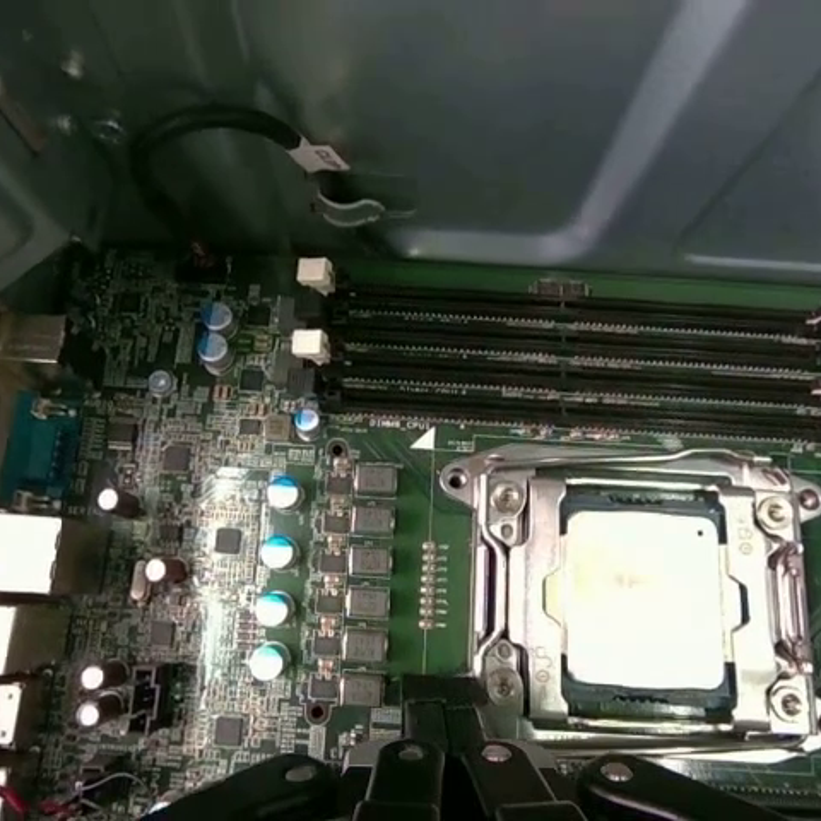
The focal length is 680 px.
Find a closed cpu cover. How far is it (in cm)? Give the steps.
Position in the image: (527, 515)
Opposite edges: (474, 601), (806, 601)
Apparent span = 806 − 474 = 332 px
Physical span ≈ 8.3 cm
Depth = focal length × physical span ÷ apparent span = 680 × 8.3 ÷ 332 = 17.0 cm
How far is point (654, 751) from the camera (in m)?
0.161
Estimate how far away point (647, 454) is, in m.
0.180
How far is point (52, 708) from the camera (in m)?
0.165
